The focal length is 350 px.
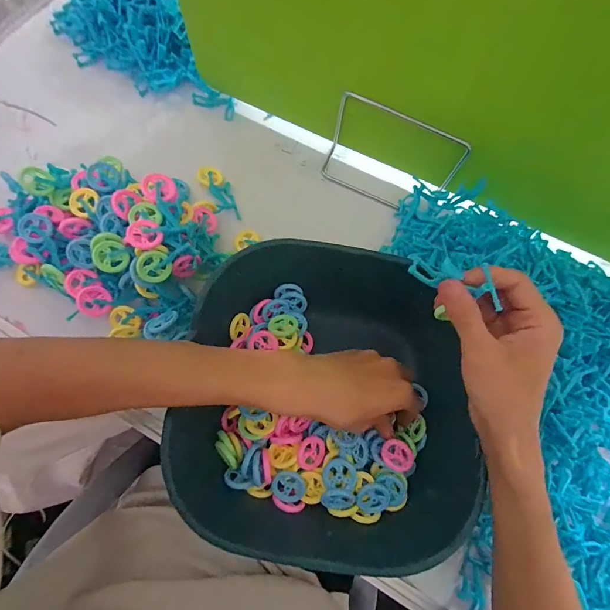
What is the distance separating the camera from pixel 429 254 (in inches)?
15.52

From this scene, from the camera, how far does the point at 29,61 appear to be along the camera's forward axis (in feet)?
1.569

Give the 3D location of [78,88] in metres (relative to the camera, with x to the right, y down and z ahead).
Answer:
(-0.286, -0.274, 0.474)

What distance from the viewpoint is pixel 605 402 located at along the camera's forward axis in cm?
33.8

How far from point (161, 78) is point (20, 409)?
1.373 ft

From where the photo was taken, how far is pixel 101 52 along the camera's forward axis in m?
0.470

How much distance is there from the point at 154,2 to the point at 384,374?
507 mm

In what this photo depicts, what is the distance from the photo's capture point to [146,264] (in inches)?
12.79

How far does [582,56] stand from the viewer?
15.06 inches

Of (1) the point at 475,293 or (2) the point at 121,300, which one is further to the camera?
(2) the point at 121,300

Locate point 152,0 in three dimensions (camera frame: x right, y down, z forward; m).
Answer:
(-0.180, -0.361, 0.446)

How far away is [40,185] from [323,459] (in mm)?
392

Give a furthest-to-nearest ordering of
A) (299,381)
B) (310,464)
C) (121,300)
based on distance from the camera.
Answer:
(121,300) → (310,464) → (299,381)

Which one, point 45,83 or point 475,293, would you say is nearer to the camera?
point 475,293

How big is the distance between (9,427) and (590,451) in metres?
0.506

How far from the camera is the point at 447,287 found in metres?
0.232

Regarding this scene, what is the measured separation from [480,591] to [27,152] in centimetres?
67.9

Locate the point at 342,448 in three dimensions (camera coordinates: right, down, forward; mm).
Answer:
(35, 132, 315)

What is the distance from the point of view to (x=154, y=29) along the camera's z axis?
0.450 m

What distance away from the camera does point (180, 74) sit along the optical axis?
462mm

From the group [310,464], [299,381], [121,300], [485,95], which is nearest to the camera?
[299,381]

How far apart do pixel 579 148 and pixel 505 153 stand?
77mm

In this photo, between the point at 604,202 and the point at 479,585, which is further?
the point at 604,202
